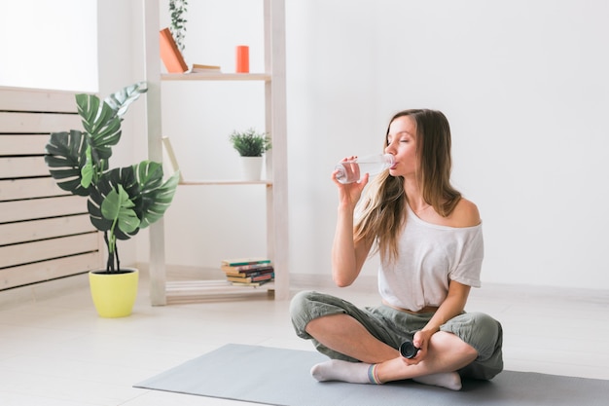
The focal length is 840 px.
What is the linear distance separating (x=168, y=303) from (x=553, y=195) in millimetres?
1688

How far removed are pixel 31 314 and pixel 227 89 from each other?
1433 mm

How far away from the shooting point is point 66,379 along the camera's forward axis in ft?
7.92

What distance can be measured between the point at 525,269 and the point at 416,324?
143 cm

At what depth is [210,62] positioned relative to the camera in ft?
13.4

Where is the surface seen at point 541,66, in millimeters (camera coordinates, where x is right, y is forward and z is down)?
(992, 3498, -570)

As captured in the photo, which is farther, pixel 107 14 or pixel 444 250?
pixel 107 14

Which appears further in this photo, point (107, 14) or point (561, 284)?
point (107, 14)

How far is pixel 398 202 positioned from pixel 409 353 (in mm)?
463

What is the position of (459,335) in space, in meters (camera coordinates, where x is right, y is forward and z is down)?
(0.38, 2.07, 0.33)

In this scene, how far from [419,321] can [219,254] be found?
203 cm

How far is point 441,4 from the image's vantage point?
12.0 feet

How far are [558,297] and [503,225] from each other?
378 millimetres

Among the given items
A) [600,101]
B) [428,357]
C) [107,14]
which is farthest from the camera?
[107,14]

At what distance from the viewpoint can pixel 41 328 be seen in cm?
312

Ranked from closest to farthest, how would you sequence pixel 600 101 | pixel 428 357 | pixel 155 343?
pixel 428 357, pixel 155 343, pixel 600 101

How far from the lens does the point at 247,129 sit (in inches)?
159

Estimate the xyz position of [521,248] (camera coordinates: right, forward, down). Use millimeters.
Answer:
(931, 3576, 196)

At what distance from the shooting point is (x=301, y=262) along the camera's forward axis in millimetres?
3994

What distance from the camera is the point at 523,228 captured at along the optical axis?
3.57 meters

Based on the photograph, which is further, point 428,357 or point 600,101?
point 600,101

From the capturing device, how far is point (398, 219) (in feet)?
7.63

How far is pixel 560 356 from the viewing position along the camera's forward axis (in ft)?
8.63
